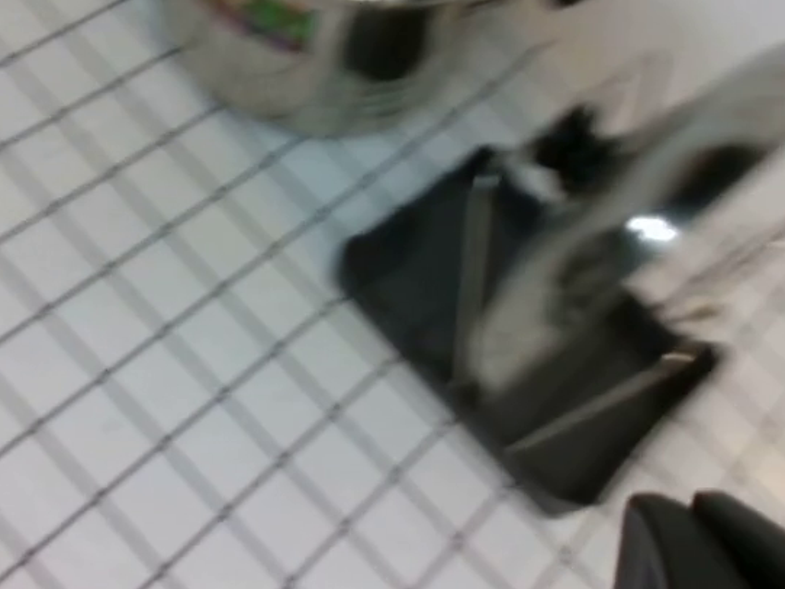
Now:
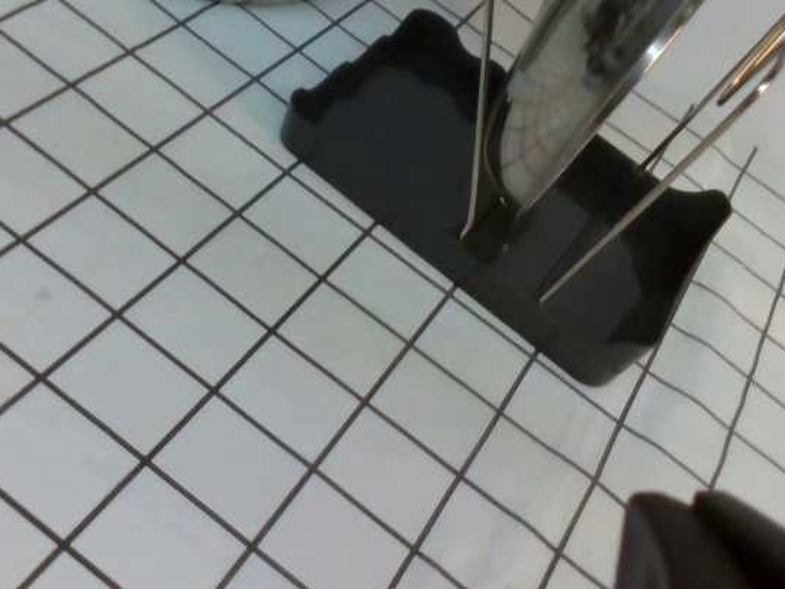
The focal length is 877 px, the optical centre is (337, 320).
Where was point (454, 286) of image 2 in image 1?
[455, 421]
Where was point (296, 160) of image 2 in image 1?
[345, 295]
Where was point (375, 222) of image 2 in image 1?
[400, 356]
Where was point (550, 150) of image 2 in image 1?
[504, 378]
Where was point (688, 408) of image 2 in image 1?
hidden
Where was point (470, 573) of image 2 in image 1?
out of view
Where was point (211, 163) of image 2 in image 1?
[266, 301]
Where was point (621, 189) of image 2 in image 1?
[639, 329]
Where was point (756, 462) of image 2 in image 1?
out of view
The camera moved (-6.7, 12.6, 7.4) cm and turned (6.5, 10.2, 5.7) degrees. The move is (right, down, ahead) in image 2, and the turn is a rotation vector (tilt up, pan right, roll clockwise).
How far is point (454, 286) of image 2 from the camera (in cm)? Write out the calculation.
Same point in image 1: (455, 421)
Lens distortion: small
With the camera's turn undone = (455, 421) rotated by (-6.5, -10.2, -5.7) degrees = (314, 518)
Shift in y = 518 − 286 = 232 px
Pixels from centre = 518 − 320 = 198 px
Depth = (focal length × move down − pixels from centre × move ahead) ÷ shift = (877 × 12.6 − 198 × 7.4) ÷ 232 = (11050.2 − 1465.2) ÷ 232 = 9585 ÷ 232 = 41.3 cm
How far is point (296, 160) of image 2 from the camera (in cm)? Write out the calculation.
Same point in image 1: (345, 295)
Lens distortion: small
With the camera's turn undone = (345, 295) rotated by (-6.5, -10.2, -5.7) degrees = (190, 402)
Shift in y = 402 − 160 = 242 px
Pixels from centre = 402 − 320 = 82 px
Depth = (focal length × move down − pixels from centre × move ahead) ÷ shift = (877 × 12.6 − 82 × 7.4) ÷ 242 = (11050.2 − 606.8) ÷ 242 = 10443.4 ÷ 242 = 43.2 cm
